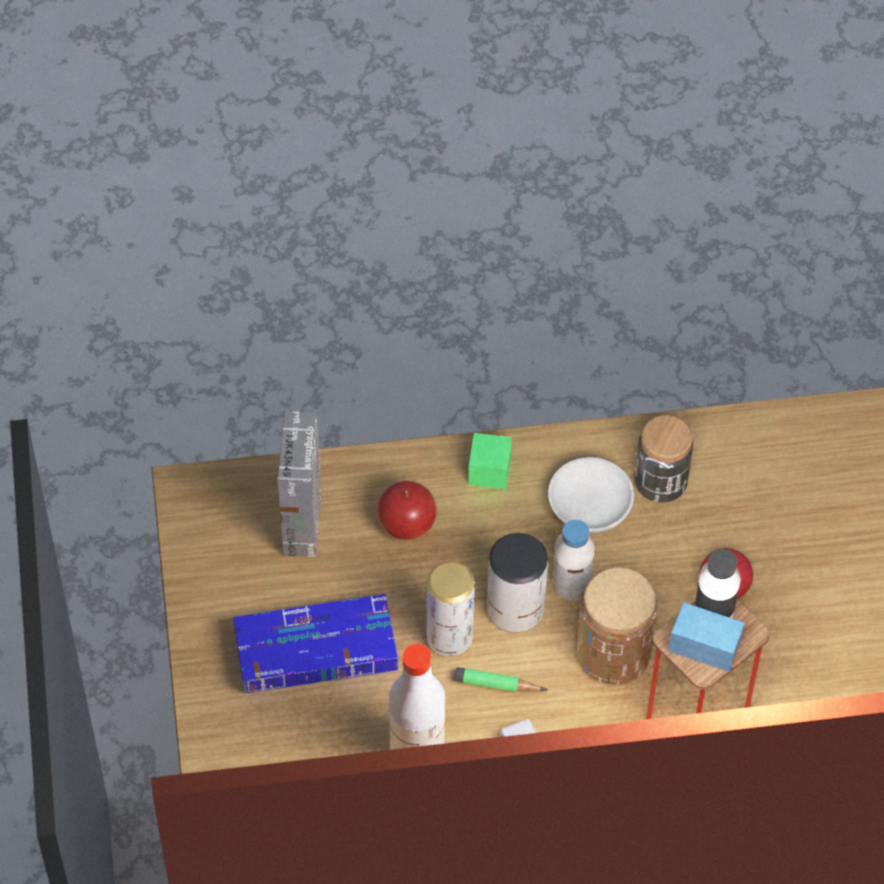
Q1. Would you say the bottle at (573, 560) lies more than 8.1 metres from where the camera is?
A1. nope

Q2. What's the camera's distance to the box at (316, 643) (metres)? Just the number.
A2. 3.34

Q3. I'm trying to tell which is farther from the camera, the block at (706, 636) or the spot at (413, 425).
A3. spot at (413, 425)

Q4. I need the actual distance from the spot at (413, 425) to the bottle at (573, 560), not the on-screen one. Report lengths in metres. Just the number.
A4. 1.30

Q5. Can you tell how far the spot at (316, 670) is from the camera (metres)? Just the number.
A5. 3.32

